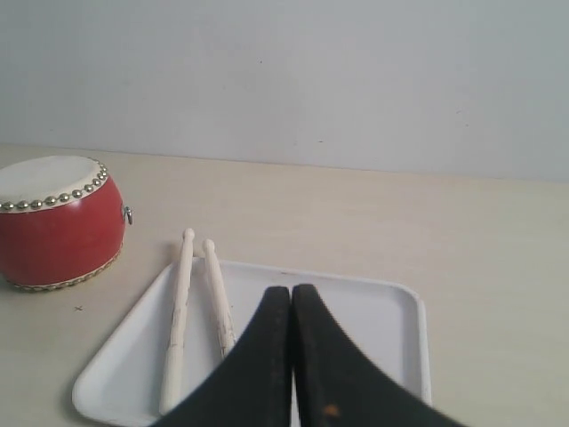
The estimated distance from the surface at <491, 150> to the surface at <455, 393> is 0.400 metres.
The image puts the surface at <508, 314> at a depth of 0.419 metres.
The camera's distance to the surface at <455, 393> comes out to 0.340 metres.
Of the surface at <161, 190> and the surface at <62, 90>, the more distant from the viewpoint is the surface at <62, 90>.
The distance from the camera to the surface at <356, 123> is 0.650 metres.
The estimated depth of the surface at <151, 185> from the camera is 0.638 metres.
The range from the camera to the surface at <491, 150> is 0.632 metres.
Measured in 3D, the distance from the surface at <161, 190> to the surface at <151, 185> is 0.024 metres.
